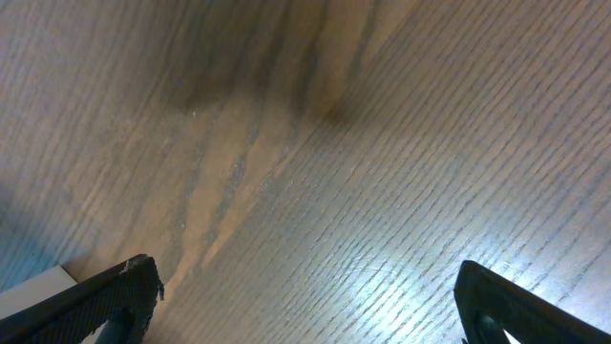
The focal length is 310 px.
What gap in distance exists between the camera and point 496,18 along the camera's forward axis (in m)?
0.146

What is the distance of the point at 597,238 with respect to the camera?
6.06 inches

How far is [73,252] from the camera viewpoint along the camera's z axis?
211 millimetres

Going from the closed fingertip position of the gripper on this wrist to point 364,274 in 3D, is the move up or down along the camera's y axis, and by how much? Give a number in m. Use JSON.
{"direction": "down", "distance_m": 0.025}

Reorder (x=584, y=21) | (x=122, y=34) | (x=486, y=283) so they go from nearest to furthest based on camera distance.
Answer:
(x=486, y=283)
(x=584, y=21)
(x=122, y=34)

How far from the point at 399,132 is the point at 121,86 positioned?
0.164 metres

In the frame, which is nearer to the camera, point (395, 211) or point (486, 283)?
point (486, 283)

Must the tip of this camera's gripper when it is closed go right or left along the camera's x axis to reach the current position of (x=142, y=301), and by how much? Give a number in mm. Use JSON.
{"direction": "left", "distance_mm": 45}

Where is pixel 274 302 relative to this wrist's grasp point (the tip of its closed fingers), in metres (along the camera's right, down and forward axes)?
(-0.017, 0.046, 0.095)

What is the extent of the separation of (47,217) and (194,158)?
120 mm

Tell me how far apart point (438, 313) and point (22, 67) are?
29.4 centimetres

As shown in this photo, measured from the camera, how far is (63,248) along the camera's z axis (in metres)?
0.212

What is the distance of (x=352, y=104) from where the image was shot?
0.164 meters

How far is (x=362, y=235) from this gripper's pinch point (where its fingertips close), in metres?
0.086

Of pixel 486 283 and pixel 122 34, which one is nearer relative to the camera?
pixel 486 283

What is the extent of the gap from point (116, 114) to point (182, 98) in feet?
0.149

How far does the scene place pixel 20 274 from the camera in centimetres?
22.2

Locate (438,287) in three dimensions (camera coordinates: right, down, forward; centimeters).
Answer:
(7.6, 6.5, 17.1)

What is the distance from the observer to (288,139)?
0.566ft

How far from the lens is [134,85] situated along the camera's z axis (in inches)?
7.23

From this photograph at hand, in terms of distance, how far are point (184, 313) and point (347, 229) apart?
123 millimetres

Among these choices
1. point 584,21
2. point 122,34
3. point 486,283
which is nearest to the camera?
point 486,283

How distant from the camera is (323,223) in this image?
0.177 m

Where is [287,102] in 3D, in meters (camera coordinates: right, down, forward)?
(-0.008, -0.037, 0.169)

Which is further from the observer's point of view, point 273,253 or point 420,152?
point 273,253

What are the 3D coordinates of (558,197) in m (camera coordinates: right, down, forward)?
(0.128, 0.013, 0.154)

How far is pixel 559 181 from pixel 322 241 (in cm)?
12.5
